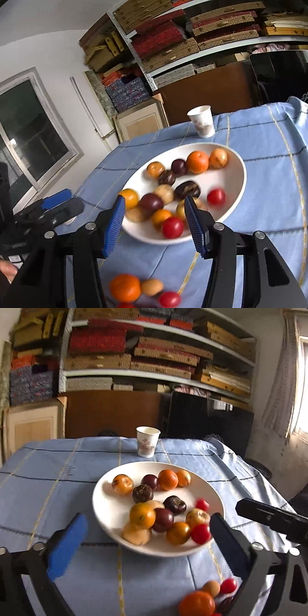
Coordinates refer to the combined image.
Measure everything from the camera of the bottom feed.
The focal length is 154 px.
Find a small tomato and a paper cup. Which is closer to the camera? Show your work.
Small tomato: at (229, 585), depth ≈ 15.1 cm
Paper cup: at (147, 441), depth ≈ 45.0 cm
Compare the depths: 15.1 < 45.0
Answer: small tomato
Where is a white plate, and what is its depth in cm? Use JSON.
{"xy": [108, 481], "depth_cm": 31.4}
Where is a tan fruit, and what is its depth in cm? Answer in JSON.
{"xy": [211, 588], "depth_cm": 14.9}
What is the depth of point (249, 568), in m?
0.053
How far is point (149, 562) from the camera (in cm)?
20.2
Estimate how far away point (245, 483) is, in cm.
41.8
